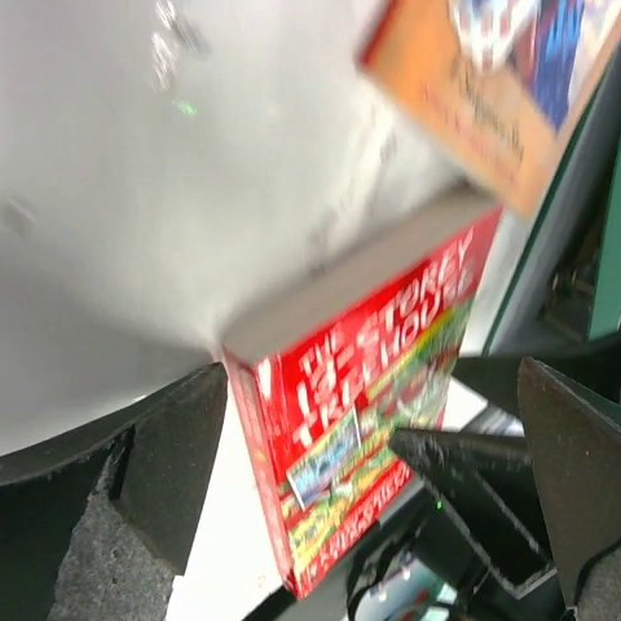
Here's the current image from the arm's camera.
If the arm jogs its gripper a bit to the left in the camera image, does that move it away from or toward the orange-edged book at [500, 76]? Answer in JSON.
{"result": "away from"}
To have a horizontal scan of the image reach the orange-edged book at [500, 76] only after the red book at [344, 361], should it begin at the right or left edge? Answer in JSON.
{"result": "left"}
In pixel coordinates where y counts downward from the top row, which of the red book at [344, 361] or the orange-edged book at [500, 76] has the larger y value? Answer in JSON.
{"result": "the red book"}
